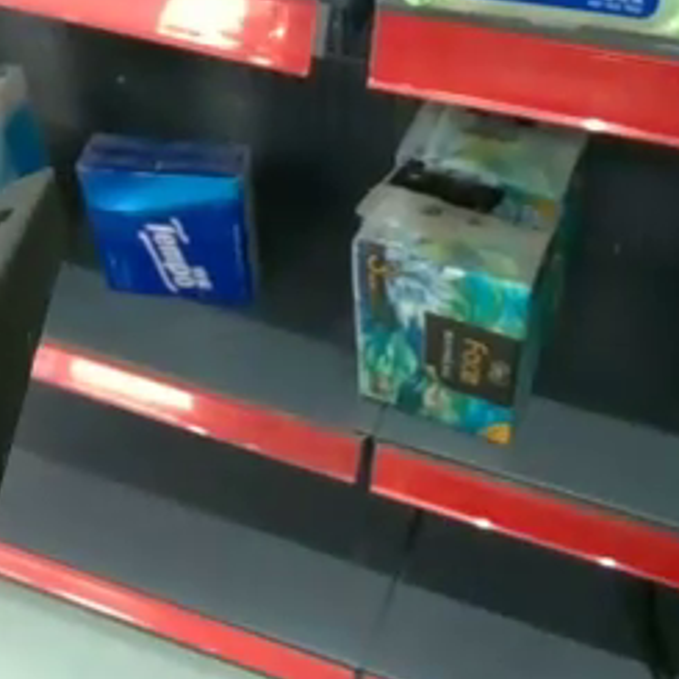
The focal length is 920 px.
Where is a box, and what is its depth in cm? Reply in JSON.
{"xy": [167, 189], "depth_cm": 81.9}
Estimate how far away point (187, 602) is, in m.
1.078
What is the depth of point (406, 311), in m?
0.700
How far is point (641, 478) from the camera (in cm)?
73.6
